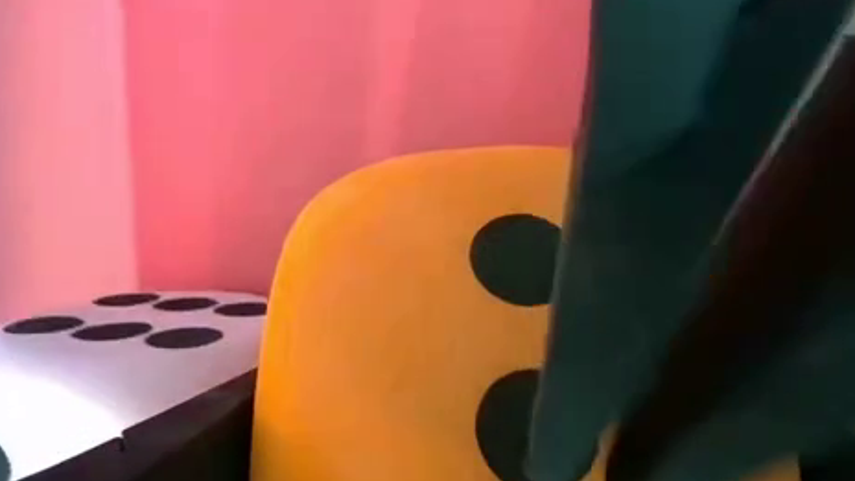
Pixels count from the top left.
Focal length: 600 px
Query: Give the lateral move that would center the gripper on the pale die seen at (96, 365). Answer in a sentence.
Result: Measured left/right from the fingertips, the pale die seen at (96, 365) sits 87 millimetres left.
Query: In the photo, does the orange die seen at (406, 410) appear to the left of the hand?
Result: yes
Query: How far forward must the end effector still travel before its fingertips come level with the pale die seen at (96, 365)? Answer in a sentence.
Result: Depth-wise, along the approach, the pale die seen at (96, 365) lies in front of the fingers by 19 millimetres.
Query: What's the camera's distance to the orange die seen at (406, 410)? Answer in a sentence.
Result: The orange die seen at (406, 410) appears at a camera distance of 79 millimetres.
